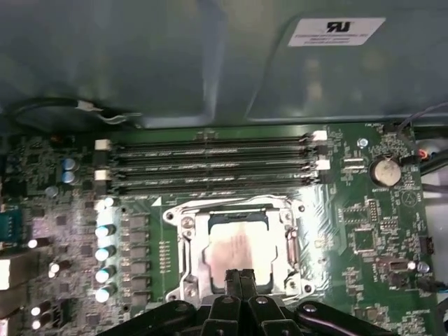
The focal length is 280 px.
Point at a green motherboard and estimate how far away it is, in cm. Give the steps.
Position in the image: (358, 248)
Edges: (21, 229), (426, 229)
Apparent size = 426 − 21 = 405 px
True size ≈ 29.4 cm
Depth = focal length × true size ÷ apparent size = 280 × 29.4 ÷ 405 = 20.3 cm
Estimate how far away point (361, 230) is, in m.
0.20
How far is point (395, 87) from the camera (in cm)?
15.5
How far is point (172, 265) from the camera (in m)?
0.19
